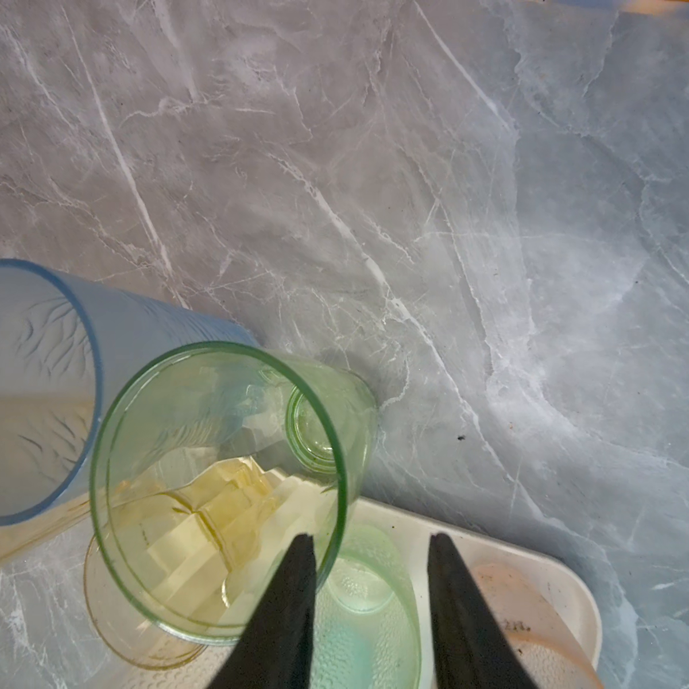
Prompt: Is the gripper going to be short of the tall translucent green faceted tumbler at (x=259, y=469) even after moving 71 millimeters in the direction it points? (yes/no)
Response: yes

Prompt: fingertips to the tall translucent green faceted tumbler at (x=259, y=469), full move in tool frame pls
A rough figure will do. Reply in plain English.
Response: Using the gripper's own axes, the move from the fingertips to the tall translucent green faceted tumbler at (x=259, y=469) is 75 millimeters left, 101 millimeters down and 128 millimeters forward.

